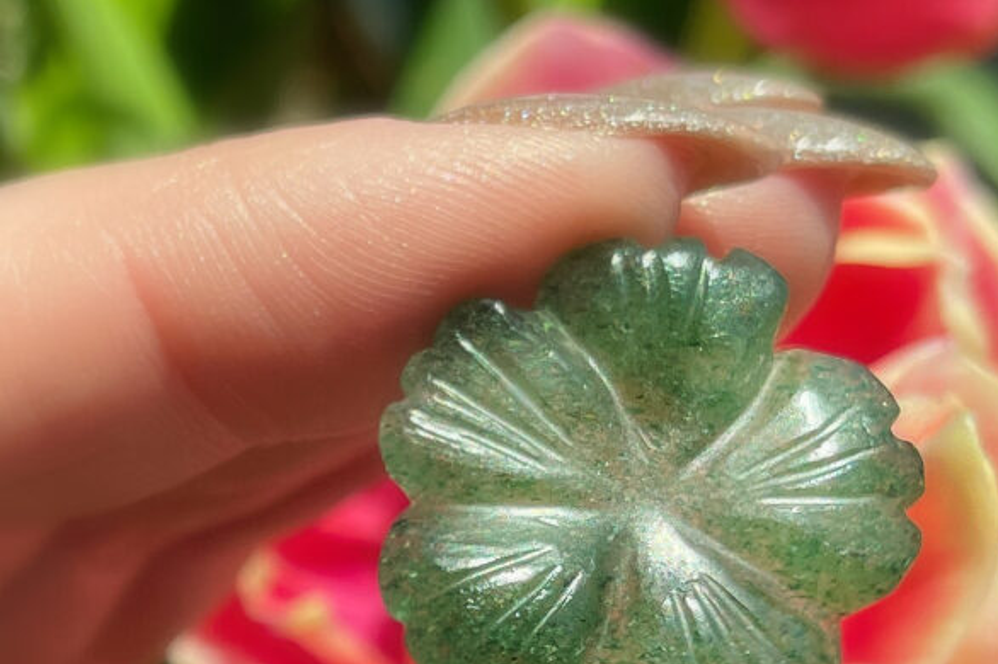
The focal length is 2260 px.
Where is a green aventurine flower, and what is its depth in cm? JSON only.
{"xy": [641, 506], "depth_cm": 11.4}
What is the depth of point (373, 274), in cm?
12.8
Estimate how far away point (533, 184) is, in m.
0.121
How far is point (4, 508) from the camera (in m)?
0.140
